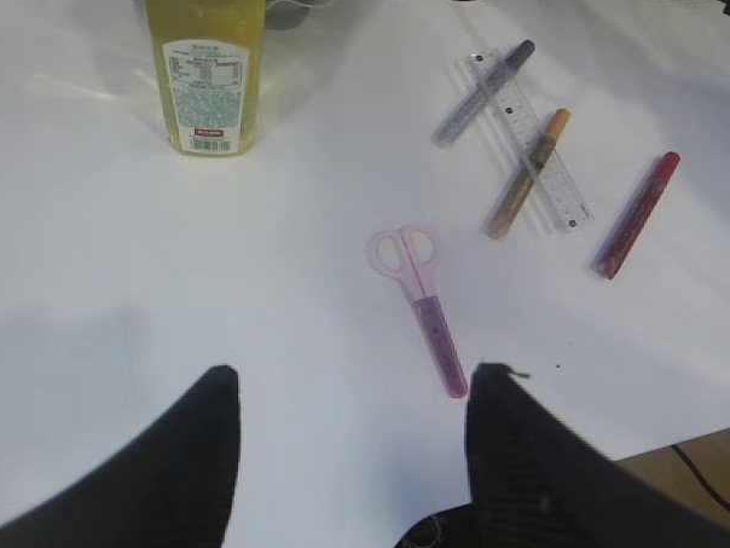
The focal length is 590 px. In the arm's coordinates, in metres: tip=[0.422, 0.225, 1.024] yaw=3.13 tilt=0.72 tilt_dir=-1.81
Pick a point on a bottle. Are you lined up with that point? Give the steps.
Bottle: at (207, 70)
Where the gripper would land if lowered straight down: (263, 437)
Error right in the image ≈ -0.048 m
Error up in the image ≈ 0.186 m
Image right, in the arm's axes = (cos(yaw), sin(yaw)) = (cos(3.13), sin(3.13)) = (-1.000, 0.012)
Image up, in the arm's axes = (-sin(yaw), cos(yaw)) = (-0.012, -1.000)
Move = error right × image right + error up × image up = -0.048 × (-1.000, 0.012) + 0.186 × (-0.012, -1.000) = (0.046, -0.187) m
Target = tip + move = (0.422, 0.225) + (0.046, -0.187) = (0.468, 0.038) m
Length of the move = √(0.046² + (-0.187)²) = 0.193 m
Lined up (within 0.02 m)? 0.193 ≥ 0.02, so no
